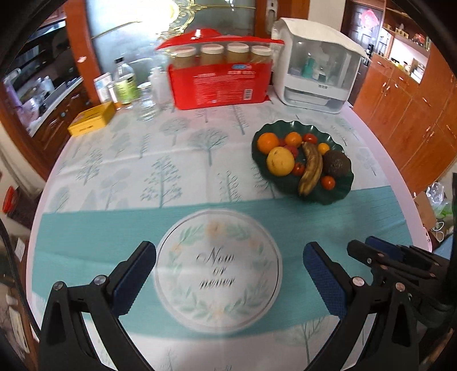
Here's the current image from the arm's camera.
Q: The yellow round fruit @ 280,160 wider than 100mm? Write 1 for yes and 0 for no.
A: 0
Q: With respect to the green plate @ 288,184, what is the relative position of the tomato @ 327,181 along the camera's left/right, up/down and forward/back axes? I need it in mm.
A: right by 88mm, up by 9mm and back by 2mm
